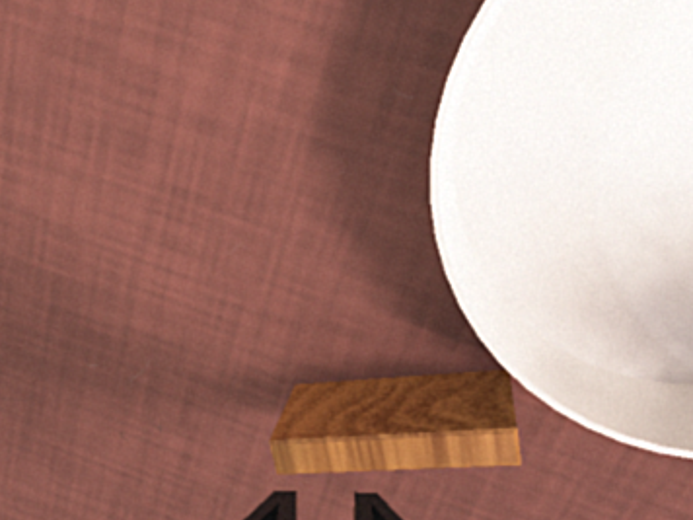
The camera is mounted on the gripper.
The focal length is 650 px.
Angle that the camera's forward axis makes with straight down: 22°
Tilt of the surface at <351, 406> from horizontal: 90°
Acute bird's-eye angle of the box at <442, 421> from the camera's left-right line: 10°
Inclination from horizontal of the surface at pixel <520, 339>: 83°
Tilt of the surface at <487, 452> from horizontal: 0°
